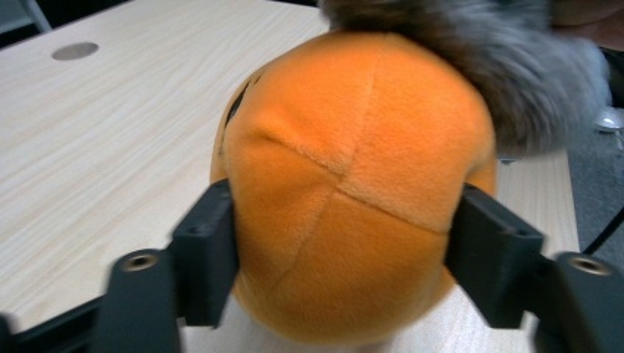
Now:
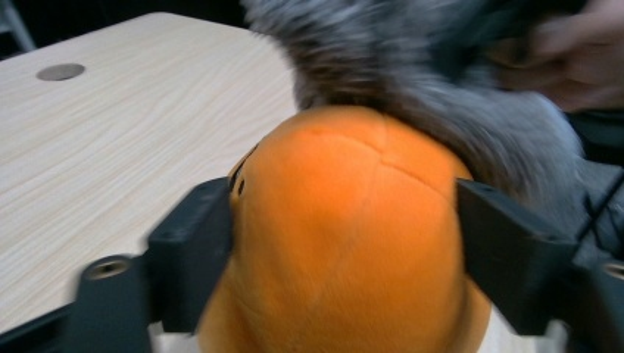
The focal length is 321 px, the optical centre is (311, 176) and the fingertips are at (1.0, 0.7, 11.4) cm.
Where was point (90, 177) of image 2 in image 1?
[105, 151]
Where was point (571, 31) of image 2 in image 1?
out of view
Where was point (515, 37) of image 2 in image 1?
out of view
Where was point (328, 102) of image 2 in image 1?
[345, 28]
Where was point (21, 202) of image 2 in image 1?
[39, 178]
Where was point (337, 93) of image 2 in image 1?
[358, 16]
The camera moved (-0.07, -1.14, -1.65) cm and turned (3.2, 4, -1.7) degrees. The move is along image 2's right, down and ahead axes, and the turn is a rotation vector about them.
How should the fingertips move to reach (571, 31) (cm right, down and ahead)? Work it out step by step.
Same point in image 1: out of view, so can't triangulate
Depth by eye ~ 14.6 cm
Right of the camera ~ 12.0 cm
Down from the camera ~ -6.7 cm
Offset = (right, down, depth) - fingertips = (12.0, -6.7, 14.6) - (1.0, 0.7, 11.4) = (11.0, -7.4, 3.2) cm
Between the fingers? no
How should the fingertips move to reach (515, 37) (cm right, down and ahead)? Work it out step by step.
Same point in image 1: out of view, so can't triangulate
Depth by eye ~ 14.2 cm
Right of the camera ~ 9.1 cm
Down from the camera ~ -6.3 cm
Offset = (right, down, depth) - fingertips = (9.1, -6.3, 14.2) - (1.0, 0.7, 11.4) = (8.1, -7.0, 2.8) cm
Between the fingers? no
